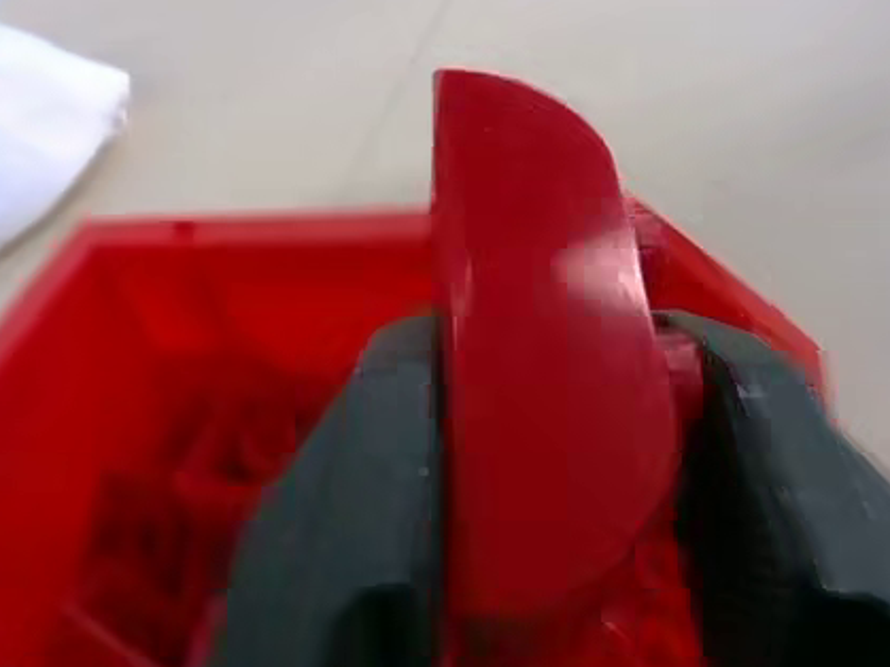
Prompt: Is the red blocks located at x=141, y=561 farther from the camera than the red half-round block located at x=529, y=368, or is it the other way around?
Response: The red blocks, by depth.

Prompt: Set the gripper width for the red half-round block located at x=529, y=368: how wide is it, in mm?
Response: Around 19 millimeters, I'd say.

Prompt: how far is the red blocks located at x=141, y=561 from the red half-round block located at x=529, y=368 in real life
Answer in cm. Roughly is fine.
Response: They're about 17 centimeters apart.

